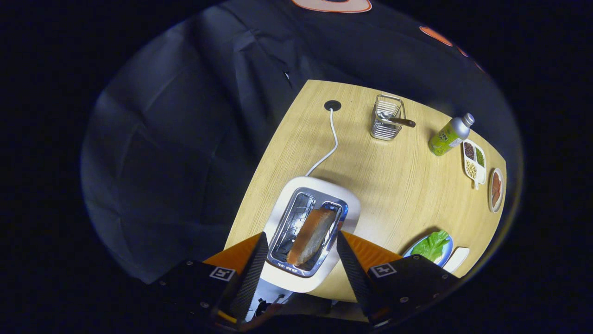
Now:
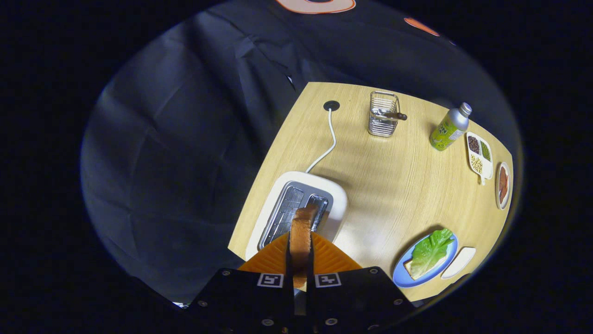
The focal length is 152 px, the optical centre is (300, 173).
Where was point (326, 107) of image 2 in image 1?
[327, 107]
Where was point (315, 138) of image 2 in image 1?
[316, 138]
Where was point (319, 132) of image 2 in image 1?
[320, 132]
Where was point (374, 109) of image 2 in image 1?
[377, 112]
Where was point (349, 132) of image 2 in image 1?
[351, 133]
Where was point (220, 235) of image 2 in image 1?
[214, 239]
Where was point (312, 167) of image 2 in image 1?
[313, 169]
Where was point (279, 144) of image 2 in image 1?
[277, 143]
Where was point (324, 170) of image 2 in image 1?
[325, 172]
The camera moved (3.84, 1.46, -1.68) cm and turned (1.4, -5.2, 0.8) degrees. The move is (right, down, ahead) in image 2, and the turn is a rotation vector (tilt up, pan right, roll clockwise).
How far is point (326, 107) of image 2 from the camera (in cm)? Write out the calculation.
In image 1: (327, 107)
Lens distortion: too large to triangulate
Estimated depth ~ 47.6 cm
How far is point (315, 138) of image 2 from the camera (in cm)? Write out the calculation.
In image 1: (316, 138)
Lens distortion: too large to triangulate
Estimated depth ~ 44.9 cm
